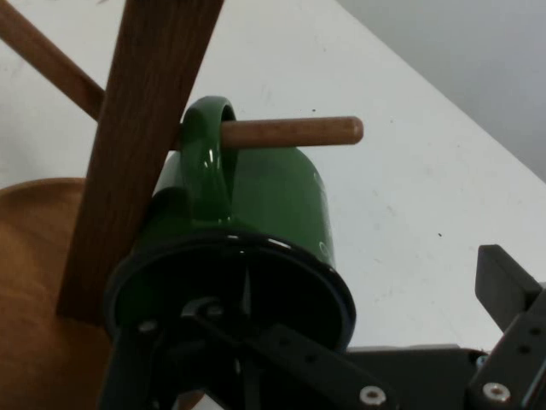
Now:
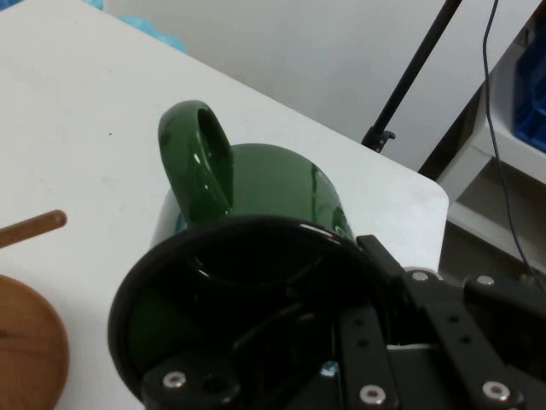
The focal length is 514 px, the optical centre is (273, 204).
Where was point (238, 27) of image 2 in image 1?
[441, 55]
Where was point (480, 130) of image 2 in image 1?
out of view
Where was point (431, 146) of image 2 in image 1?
out of view
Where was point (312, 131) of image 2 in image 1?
[531, 176]
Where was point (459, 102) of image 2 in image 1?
out of view
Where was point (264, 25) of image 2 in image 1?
[472, 59]
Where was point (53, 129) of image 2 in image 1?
[257, 81]
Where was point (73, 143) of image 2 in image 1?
[274, 102]
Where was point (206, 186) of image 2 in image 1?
moved
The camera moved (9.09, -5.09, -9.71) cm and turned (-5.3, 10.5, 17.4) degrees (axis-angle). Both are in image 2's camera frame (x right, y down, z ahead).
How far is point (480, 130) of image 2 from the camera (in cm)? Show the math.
In image 1: out of view, so can't triangulate
Depth ≈ 120.6 cm
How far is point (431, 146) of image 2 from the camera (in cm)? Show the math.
In image 1: out of view, so can't triangulate
Depth ≈ 111.8 cm
